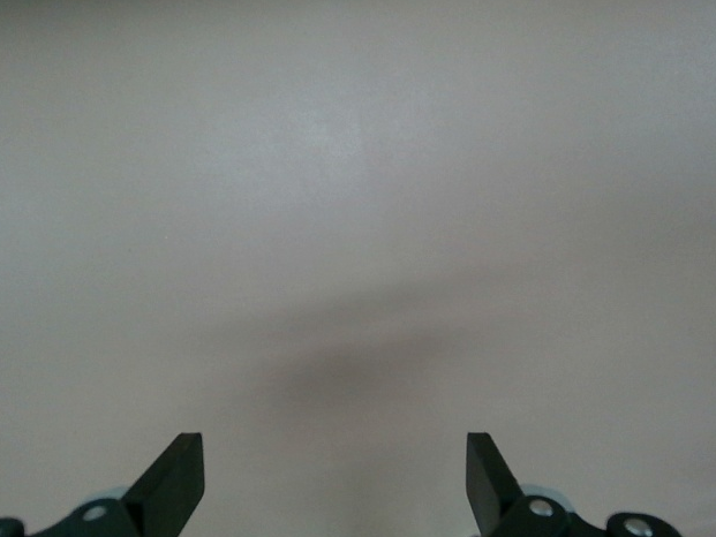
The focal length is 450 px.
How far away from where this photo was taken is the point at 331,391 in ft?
1.981

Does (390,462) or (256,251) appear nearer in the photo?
(256,251)

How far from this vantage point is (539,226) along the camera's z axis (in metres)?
0.584

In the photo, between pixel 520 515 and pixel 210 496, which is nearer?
pixel 520 515

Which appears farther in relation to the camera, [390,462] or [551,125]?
[390,462]

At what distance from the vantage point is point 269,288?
580 millimetres

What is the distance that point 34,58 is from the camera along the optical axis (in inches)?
20.77

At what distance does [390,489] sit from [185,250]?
432mm

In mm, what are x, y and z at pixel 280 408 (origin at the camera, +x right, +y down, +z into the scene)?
(-104, 190, 604)

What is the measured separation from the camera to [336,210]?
1.869 feet

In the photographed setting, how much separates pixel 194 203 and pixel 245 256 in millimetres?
90

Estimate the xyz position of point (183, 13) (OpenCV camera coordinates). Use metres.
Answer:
(-0.205, -0.301, 0.527)

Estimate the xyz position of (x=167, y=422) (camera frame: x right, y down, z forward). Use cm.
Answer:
(-25.6, 20.7, 60.0)

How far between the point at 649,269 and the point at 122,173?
2.295ft

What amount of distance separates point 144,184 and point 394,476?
0.513m

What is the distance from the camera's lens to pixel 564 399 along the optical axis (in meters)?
0.621

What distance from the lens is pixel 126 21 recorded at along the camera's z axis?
0.526 m

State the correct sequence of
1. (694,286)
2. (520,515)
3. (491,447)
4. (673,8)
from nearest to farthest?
(520,515) → (491,447) → (673,8) → (694,286)

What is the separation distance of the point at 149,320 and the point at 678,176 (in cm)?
72.1

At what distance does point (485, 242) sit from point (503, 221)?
0.035m

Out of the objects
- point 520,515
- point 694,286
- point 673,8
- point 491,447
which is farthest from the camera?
point 694,286

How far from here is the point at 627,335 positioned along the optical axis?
61.2 cm

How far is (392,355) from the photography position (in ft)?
1.970
